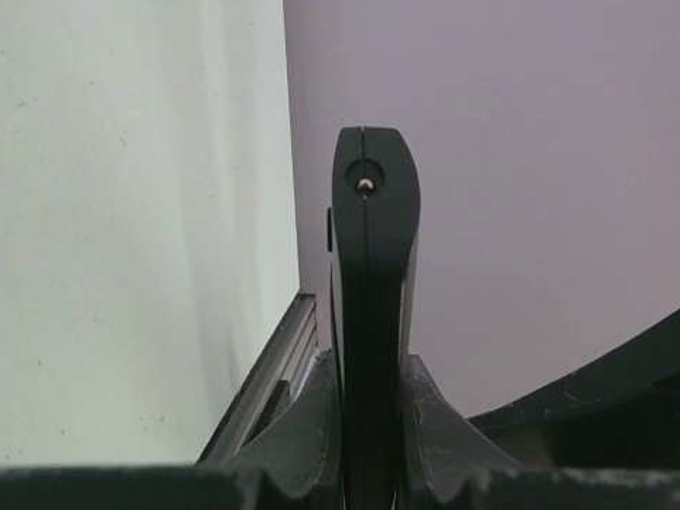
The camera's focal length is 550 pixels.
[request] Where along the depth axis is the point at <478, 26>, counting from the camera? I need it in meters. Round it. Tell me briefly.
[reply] The point at <478, 26> lies at roughly 0.65 meters from the camera.
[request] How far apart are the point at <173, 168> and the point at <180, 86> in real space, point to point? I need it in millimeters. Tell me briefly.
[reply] The point at <173, 168> and the point at <180, 86> sit about 52 millimeters from each other.
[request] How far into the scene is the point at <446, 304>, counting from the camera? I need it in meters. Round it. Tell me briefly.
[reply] The point at <446, 304> sits 0.76 meters from the camera.
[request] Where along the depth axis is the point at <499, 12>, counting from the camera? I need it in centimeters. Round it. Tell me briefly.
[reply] Measured from the camera, the point at <499, 12> is 64 centimeters away.
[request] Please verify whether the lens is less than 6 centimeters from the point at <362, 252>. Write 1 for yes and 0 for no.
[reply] 0
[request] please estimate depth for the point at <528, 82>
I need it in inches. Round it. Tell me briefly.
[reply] Along the camera's viewing axis, the point at <528, 82> is 26 inches out.
